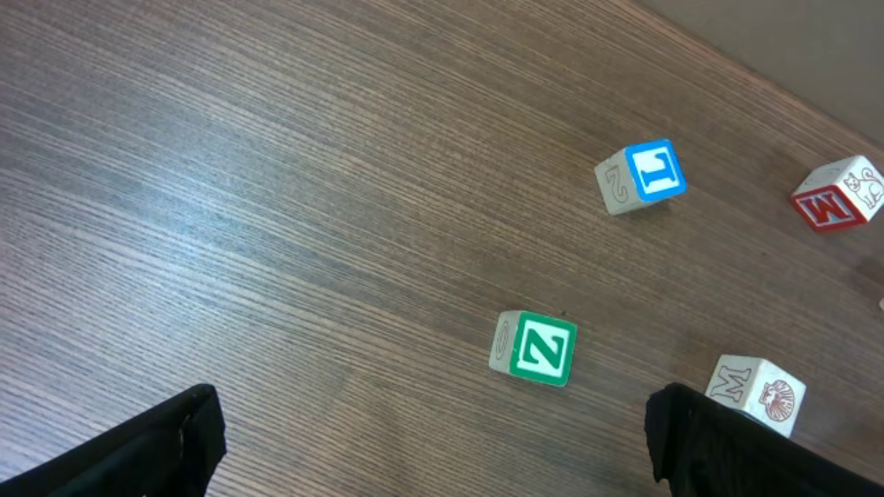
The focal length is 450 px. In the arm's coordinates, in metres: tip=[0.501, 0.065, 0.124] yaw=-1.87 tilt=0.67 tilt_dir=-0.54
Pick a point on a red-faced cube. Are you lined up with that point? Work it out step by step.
Red-faced cube: pixel (836, 199)
Spot straight below the gripper: (391, 366)
Offset right in the image ≈ 0.261 m
Offset up in the image ≈ 0.096 m
Image right, in the arm's axes = (cos(yaw), sin(yaw)) = (cos(-1.87), sin(-1.87)) = (-0.295, -0.956)
Image up, in the arm's axes = (-sin(yaw), cos(yaw)) = (0.956, -0.295)
Move = offset right * image right + offset up * image up = 0.261 * (-0.295, -0.956) + 0.096 * (0.956, -0.295) = (0.015, -0.278) m
New position = tip + move = (0.501, 0.065) + (0.015, -0.278) = (0.516, -0.213) m
Length of the move = sqrt(0.015^2 + (-0.278)^2) = 0.278 m
Lined up (within 0.02 m)? 0.278 >= 0.02, so no
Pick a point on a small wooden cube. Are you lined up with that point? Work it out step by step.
Small wooden cube: pixel (750, 387)
Spot straight below the gripper: (391, 366)
Offset right in the image ≈ 0.184 m
Offset up in the image ≈ -0.010 m
Image right, in the arm's axes = (cos(yaw), sin(yaw)) = (cos(-1.87), sin(-1.87)) = (-0.295, -0.956)
Image up, in the arm's axes = (-sin(yaw), cos(yaw)) = (0.956, -0.295)
Move = offset right * image right + offset up * image up = 0.184 * (-0.295, -0.956) + (-0.010) * (0.956, -0.295) = (-0.064, -0.173) m
New position = tip + move = (0.501, 0.065) + (-0.064, -0.173) = (0.437, -0.108) m
Length of the move = sqrt((-0.064)^2 + (-0.173)^2) = 0.184 m
Lined up (within 0.02 m)? 0.184 >= 0.02, so no
